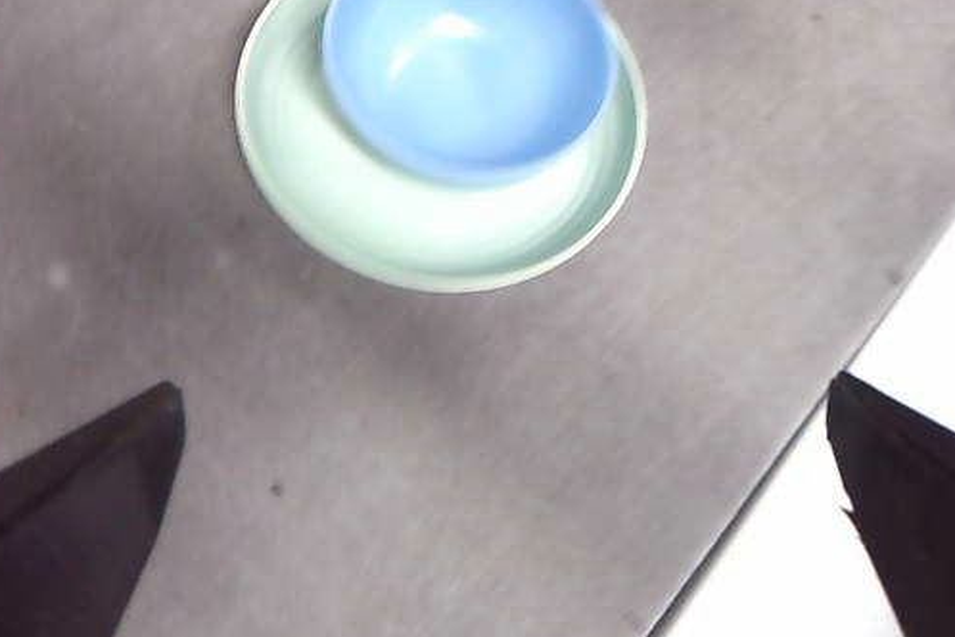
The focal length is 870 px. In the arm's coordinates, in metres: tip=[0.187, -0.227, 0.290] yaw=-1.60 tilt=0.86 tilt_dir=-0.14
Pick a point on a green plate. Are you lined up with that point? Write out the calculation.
Green plate: at (363, 213)
Where the gripper would land if it went straight down: (430, 573)
Offset right in the image ≈ -0.039 m
Offset up in the image ≈ 0.155 m
Image right, in the arm's axes = (cos(yaw), sin(yaw)) = (cos(-1.60), sin(-1.60)) = (-0.029, -1.000)
Image up, in the arm's axes = (-sin(yaw), cos(yaw)) = (1.000, -0.029)
Move = offset right × image right + offset up × image up = -0.039 × (-0.029, -1.000) + 0.155 × (1.000, -0.029) = (0.156, 0.035) m
New position = tip + move = (0.187, -0.227) + (0.156, 0.035) = (0.343, -0.192) m
Length of the move = √(0.156² + 0.035²) = 0.160 m
Lined up (within 0.02 m)? 0.160 ≥ 0.02, so no
